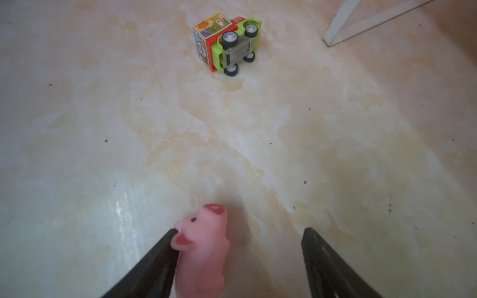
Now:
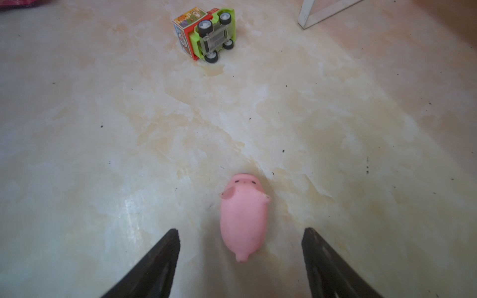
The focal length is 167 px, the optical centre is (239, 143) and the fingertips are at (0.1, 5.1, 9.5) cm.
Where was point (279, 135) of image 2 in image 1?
[301, 165]
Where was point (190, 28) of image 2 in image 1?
[213, 39]
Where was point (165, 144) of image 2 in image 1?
[178, 166]
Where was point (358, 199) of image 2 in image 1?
[380, 240]
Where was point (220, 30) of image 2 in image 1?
[245, 43]
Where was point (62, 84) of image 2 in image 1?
[61, 86]
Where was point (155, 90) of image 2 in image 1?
[168, 103]
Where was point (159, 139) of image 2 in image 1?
[171, 160]
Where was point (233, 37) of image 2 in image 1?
[255, 50]
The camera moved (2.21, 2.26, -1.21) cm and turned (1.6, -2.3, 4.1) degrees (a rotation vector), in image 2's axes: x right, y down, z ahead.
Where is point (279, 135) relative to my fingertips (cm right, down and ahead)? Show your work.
Match in image 1: (301, 165)
Lens distortion: small
Without the rotation = (301, 165) rotated by (-1.6, 2.3, -4.1) degrees = (311, 165)
Disparity in x = 311 − 279 = 32 px
Pixels from centre = 311 − 239 = 72 px
Depth = (focal length × move right − pixels from centre × move ahead) ÷ disparity = (167 × 2.21 − 72 × (-1.21)) ÷ 32 = (369.07 − (-87.12)) ÷ 32 = 456.19 ÷ 32 = 14.3 cm
Right of the camera = (x − centre x) × depth ÷ focal length = (279 − 239) × 14.3 ÷ 167 = 3.4 cm
Down from the camera = (y − centre y) × depth ÷ focal length = (135 − 143) × 14.3 ÷ 167 = -0.7 cm
Offset = (right, down, depth) − fingertips = (3.4, -0.7, 14.3) − (0.1, 5.1, 9.5) = (3.3, -5.8, 4.8) cm
Between the fingers? no
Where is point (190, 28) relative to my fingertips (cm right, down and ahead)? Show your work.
Match in image 1: (213, 39)
Lens distortion: small
Without the rotation = (213, 39) rotated by (-1.6, 2.3, -4.1) degrees = (213, 48)
Disparity in x = 213 − 190 = 23 px
Pixels from centre = 213 − 239 = -26 px
Depth = (focal length × move right − pixels from centre × move ahead) ÷ disparity = (167 × 2.21 − (-26) × (-1.21)) ÷ 23 = (369.07 − 31.46) ÷ 23 = 337.61 ÷ 23 = 14.7 cm
Right of the camera ≈ -4.3 cm
Down from the camera ≈ -9.4 cm
Offset = (right, down, depth) − fingertips = (-4.3, -9.4, 14.7) − (0.1, 5.1, 9.5) = (-4.4, -14.5, 5.2) cm
Between the fingers? no
